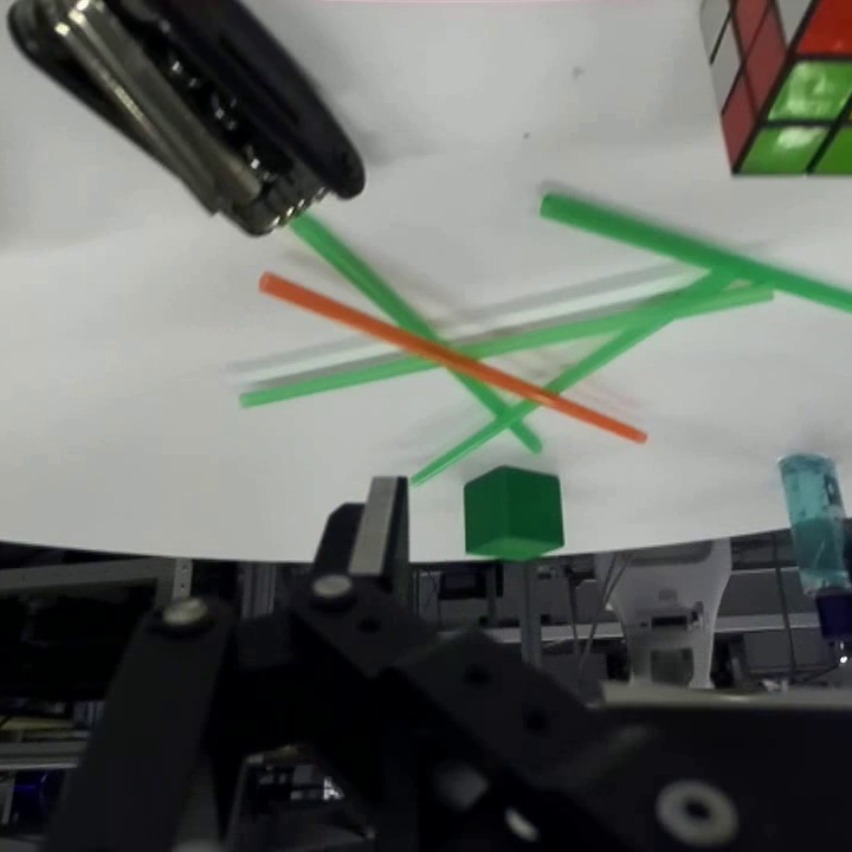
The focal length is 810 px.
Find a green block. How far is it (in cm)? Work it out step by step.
Location: (512, 511)
Opposite edges: (464, 515), (563, 511)
Apparent size = √((563 − 464)² + (515 − 511)²) = 99 px
Real size ≈ 6.6 cm
Depth = focal length × real size / apparent size = 810 × 6.6 / 99 = 54.0 cm
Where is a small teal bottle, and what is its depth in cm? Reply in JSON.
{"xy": [815, 521], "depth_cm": 51.3}
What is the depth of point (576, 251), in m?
0.31
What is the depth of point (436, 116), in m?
0.24
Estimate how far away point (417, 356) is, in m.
0.37
